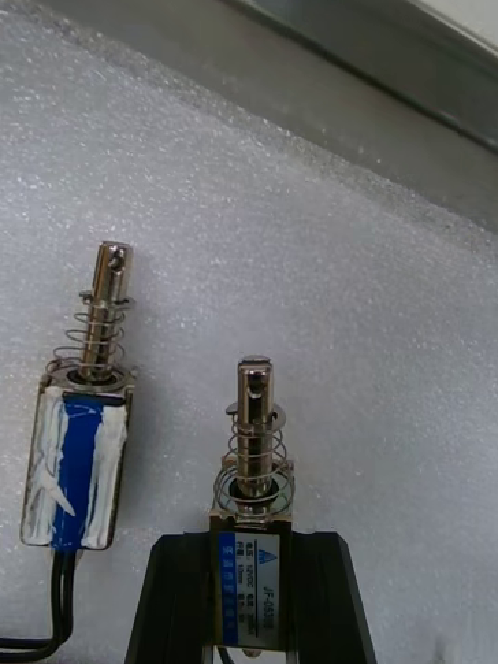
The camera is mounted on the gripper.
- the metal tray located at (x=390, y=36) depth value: 65 millimetres
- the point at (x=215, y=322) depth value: 102 millimetres
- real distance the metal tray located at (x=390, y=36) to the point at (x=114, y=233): 56 millimetres
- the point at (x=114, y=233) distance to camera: 96 millimetres
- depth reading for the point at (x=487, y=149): 71 millimetres
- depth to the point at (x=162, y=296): 100 millimetres
